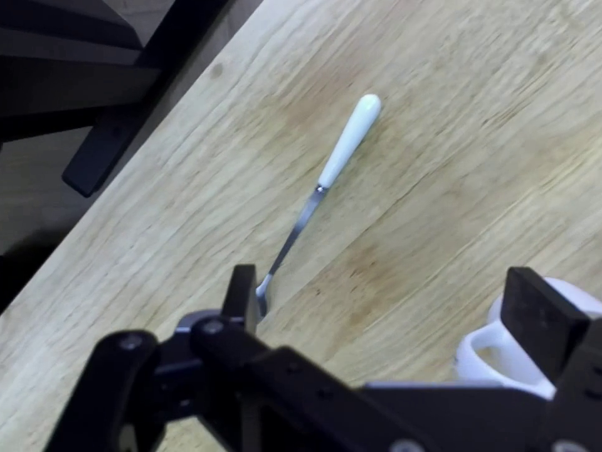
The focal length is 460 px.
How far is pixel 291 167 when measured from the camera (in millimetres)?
288

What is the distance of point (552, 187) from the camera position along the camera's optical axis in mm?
281

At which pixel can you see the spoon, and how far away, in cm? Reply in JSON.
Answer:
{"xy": [342, 151], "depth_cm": 27.5}

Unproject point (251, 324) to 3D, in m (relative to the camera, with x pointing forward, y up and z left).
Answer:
(0.136, -0.029, 0.015)

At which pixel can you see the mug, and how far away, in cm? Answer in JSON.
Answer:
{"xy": [476, 359], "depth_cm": 21.9}

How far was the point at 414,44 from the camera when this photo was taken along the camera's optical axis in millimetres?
263

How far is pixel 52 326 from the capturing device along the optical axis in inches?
13.21

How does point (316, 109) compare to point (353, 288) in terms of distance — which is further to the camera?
point (353, 288)

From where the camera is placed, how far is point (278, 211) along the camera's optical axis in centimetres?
29.7

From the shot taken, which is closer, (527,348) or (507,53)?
(527,348)

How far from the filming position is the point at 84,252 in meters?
0.315

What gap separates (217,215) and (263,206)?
31mm

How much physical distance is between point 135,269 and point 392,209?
0.178 metres

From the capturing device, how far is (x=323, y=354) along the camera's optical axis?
1.074ft

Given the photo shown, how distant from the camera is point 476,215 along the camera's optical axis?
0.289 meters

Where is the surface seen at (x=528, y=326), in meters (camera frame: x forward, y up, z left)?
(0.143, -0.031, -0.071)

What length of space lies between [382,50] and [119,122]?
0.826m

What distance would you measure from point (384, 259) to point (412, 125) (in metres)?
0.087
